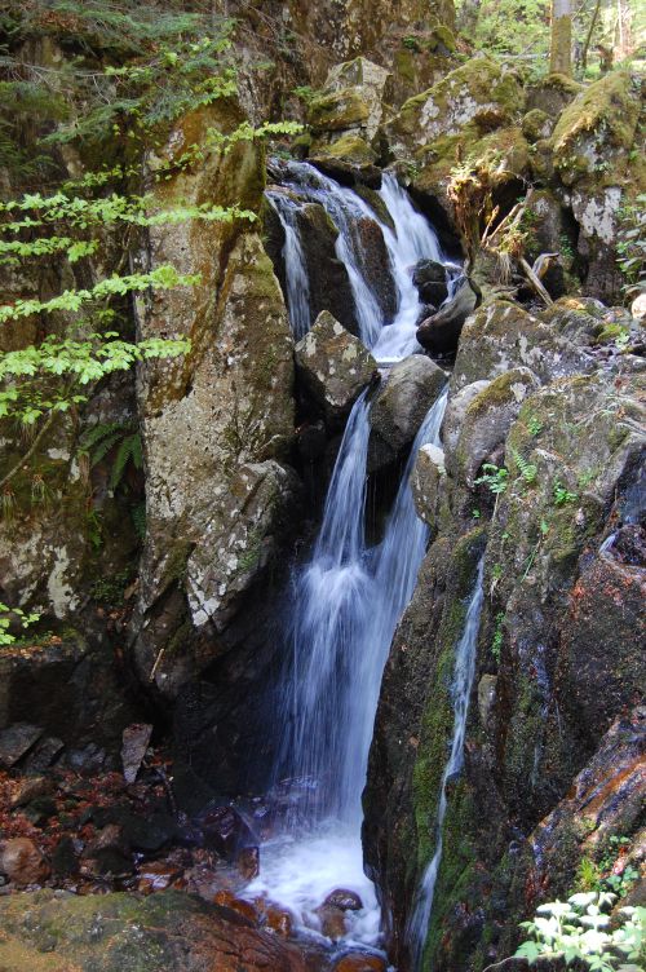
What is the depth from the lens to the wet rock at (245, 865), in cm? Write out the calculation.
Edge pixels: (248, 847), (248, 880)
Physical size parallel to the image plane ~ 34.1 cm
Size in pixels = 880 - 847 = 33 px
Focal length ~ 670 px
Depth = focal length * physical size / size in pixels = 670 * 34.1 / 33 = 692.3 cm
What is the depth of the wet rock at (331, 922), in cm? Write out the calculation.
Edge pixels: (331, 904), (331, 940)
Physical size parallel to the image plane ~ 31.2 cm
Size in pixels = 940 - 904 = 36 px
Depth = focal length * physical size / size in pixels = 670 * 31.2 / 36 = 580.7 cm
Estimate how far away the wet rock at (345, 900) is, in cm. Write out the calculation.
Edge pixels: (326, 896), (362, 907)
Physical size parallel to the image plane ~ 33.7 cm
Size in pixels = sqrt((362 - 326)**2 + (907 - 896)**2) = 38 px
Depth = focal length * physical size / size in pixels = 670 * 33.7 / 38 = 594.2 cm
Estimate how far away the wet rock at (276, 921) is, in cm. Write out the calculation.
Edge pixels: (276, 905), (276, 933)
Physical size parallel to the image plane ~ 25.5 cm
Size in pixels = 933 - 905 = 28 px
Depth = focal length * physical size / size in pixels = 670 * 25.5 / 28 = 610.2 cm
